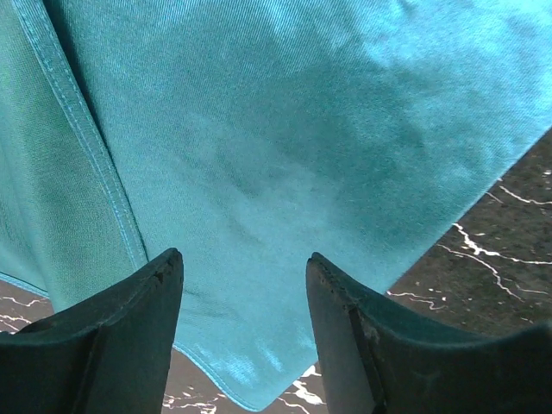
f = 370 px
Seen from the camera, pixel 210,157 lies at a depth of 0.149 m.
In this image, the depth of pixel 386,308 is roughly 0.090 m.
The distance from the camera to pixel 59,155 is 0.155 m.
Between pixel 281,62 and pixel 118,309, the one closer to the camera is pixel 118,309.
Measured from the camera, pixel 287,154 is 0.145 m away.
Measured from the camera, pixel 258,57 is 0.124 m away.
